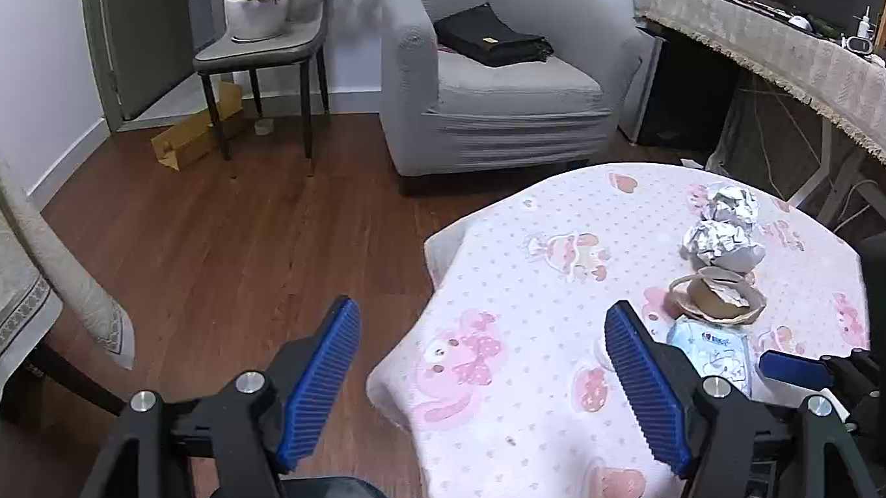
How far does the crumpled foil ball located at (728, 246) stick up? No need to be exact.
5 cm

